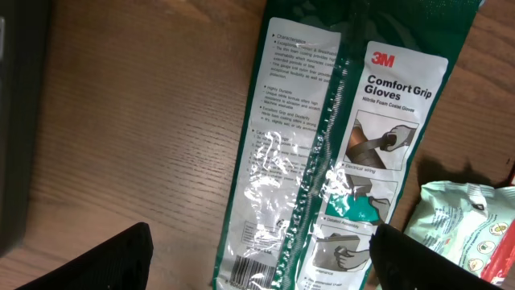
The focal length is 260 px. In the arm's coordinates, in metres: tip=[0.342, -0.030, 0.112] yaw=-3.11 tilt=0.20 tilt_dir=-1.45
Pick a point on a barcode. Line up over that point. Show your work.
Barcode: at (253, 274)
Spot straight below the gripper: (261, 153)
Offset right in the picture ≈ -0.006 m
Offset up in the picture ≈ -0.110 m
Picture right, in the arm's axes = (cos(yaw), sin(yaw)) = (cos(-3.11), sin(-3.11)) = (-1.000, -0.032)
Picture up, in the arm's axes = (-sin(yaw), cos(yaw)) = (0.032, -1.000)
Move = offset right × picture right + offset up × picture up = -0.006 × (-1.000, -0.032) + (-0.110) × (0.032, -1.000) = (0.002, 0.110) m
Goal = tip + move = (0.342, -0.030) + (0.002, 0.110) = (0.344, 0.080) m
Length of the move = √(0.002² + 0.110²) = 0.110 m
Lined up before the move (within 0.02 m)? 0.110 ≥ 0.02, so no
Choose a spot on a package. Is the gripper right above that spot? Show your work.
Package: at (356, 56)
Spot straight below the gripper: (261, 153)
Offset right in the picture ≈ 0.064 m
Offset up in the picture ≈ 0.071 m
Picture right, in the arm's axes = (cos(yaw), sin(yaw)) = (cos(-3.11), sin(-3.11)) = (-1.000, -0.032)
Picture up, in the arm's axes = (-sin(yaw), cos(yaw)) = (0.032, -1.000)
Move = offset right × picture right + offset up × picture up = 0.064 × (-1.000, -0.032) + 0.071 × (0.032, -1.000) = (-0.062, -0.073) m
Goal = tip + move = (0.342, -0.030) + (-0.062, -0.073) = (0.280, -0.103) m
Length of the move = √((-0.062)² + (-0.073)²) = 0.096 m
Lined up (within 0.02 m)? 0.096 ≥ 0.02, so no
